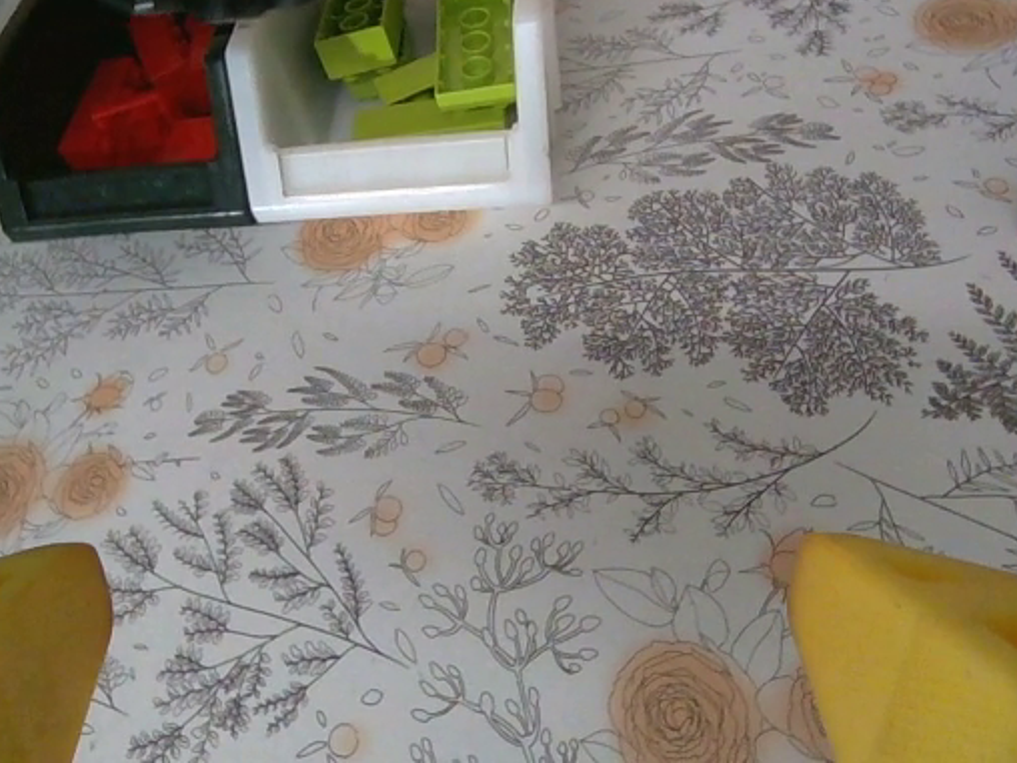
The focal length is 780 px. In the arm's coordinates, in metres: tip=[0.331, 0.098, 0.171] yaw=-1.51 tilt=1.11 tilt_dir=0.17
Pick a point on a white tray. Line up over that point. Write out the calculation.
White tray: pixel (395, 169)
Where the gripper would land: (577, 746)
Gap right in the picture ≈ -0.042 m
Gap up in the picture ≈ 0.189 m
Picture right, in the arm's axes = (cos(yaw), sin(yaw)) = (cos(-1.51), sin(-1.51)) = (0.061, -0.998)
Picture up, in the arm's axes = (-sin(yaw), cos(yaw)) = (0.998, 0.061)
Move = gap right · picture right + gap up · picture up = -0.042 · (0.061, -0.998) + 0.189 · (0.998, 0.061) = (0.186, 0.053) m
Target = tip + move = (0.331, 0.098) + (0.186, 0.053) = (0.517, 0.151) m
Distance to move = √(0.186² + 0.053²) = 0.193 m
Lined up already (within 0.02 m)? 0.193 ≥ 0.02, so no
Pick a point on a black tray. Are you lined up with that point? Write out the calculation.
Black tray: pixel (115, 199)
Where the gripper would land: (577, 746)
Gap right in the picture ≈ -0.166 m
Gap up in the picture ≈ 0.203 m
Picture right, in the arm's axes = (cos(yaw), sin(yaw)) = (cos(-1.51), sin(-1.51)) = (0.061, -0.998)
Picture up, in the arm's axes = (-sin(yaw), cos(yaw)) = (0.998, 0.061)
Move = gap right · picture right + gap up · picture up = -0.166 · (0.061, -0.998) + 0.203 · (0.998, 0.061) = (0.192, 0.178) m
Target = tip + move = (0.331, 0.098) + (0.192, 0.178) = (0.523, 0.276) m
Distance to move = √(0.192² + 0.178²) = 0.262 m
Lined up (within 0.02 m)? 0.262 ≥ 0.02, so no
